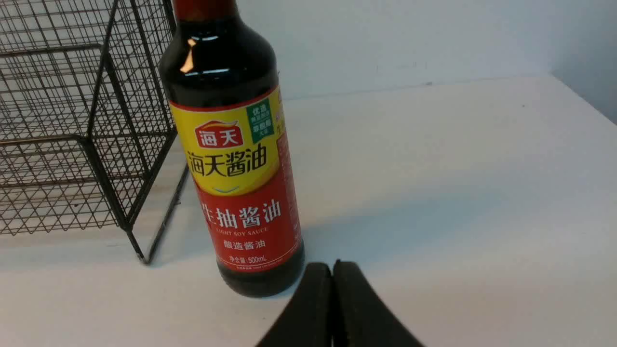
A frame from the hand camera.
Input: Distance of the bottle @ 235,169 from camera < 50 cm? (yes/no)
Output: Yes.
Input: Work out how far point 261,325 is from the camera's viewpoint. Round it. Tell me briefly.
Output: 30 cm.
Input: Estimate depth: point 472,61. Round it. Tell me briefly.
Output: Approximately 58 cm.
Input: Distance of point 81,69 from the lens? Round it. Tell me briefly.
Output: It's about 54 cm away.
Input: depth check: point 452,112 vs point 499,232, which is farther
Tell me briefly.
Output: The more distant is point 452,112.
